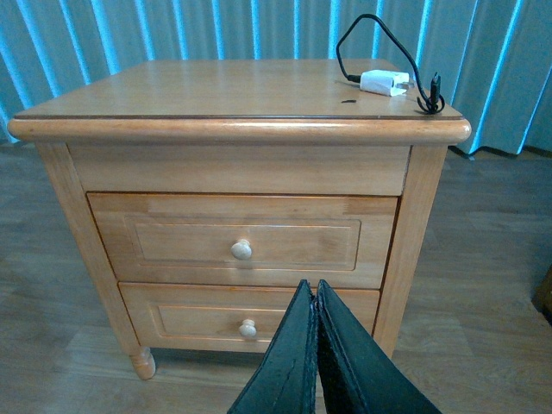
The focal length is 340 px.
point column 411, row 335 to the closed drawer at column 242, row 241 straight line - 48.8 centimeters
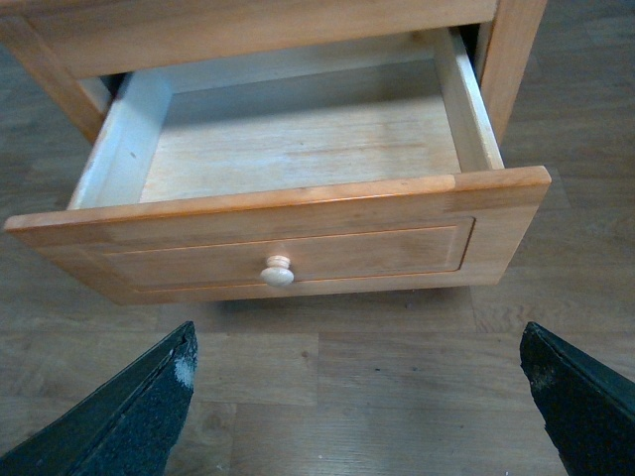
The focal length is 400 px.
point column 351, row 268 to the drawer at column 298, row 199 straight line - 9.6 centimeters
